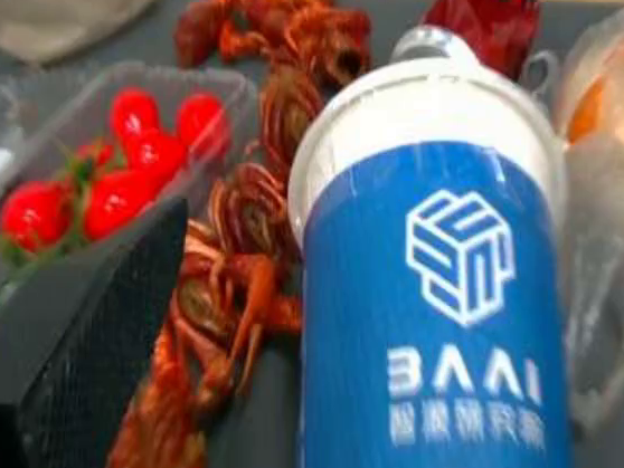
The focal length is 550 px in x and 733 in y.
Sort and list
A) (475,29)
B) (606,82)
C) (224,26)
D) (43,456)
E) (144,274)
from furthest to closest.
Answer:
(224,26)
(475,29)
(606,82)
(144,274)
(43,456)

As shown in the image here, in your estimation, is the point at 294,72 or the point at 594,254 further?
the point at 294,72

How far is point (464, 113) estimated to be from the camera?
0.144 m

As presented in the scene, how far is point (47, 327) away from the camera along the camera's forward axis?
0.268ft

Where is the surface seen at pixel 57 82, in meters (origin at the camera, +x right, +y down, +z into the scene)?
(-0.167, -0.076, 0.372)

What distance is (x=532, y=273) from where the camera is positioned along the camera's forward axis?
0.431ft

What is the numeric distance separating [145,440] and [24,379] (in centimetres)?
10.1

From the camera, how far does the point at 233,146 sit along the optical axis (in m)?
0.275

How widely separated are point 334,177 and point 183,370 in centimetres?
8.1

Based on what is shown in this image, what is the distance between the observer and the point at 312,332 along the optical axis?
5.73 inches

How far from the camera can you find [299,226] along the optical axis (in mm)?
182

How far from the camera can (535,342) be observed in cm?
12.3

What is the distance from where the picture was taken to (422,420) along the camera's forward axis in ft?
0.379

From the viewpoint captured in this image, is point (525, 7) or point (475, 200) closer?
point (475, 200)

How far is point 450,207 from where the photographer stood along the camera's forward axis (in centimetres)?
13.4

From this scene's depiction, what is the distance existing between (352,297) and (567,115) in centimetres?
14.2

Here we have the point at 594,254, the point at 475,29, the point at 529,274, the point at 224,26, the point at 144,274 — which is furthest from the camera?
the point at 224,26

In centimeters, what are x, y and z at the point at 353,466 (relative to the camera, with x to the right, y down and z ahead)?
(0.9, 3.7, 11.9)

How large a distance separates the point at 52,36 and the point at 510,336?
1.292 feet

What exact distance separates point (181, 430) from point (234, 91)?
0.527 ft

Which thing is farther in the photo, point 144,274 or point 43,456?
point 144,274

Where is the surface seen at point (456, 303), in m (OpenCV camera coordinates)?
(0.033, 0.012, 0.123)

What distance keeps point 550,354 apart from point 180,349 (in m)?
0.133
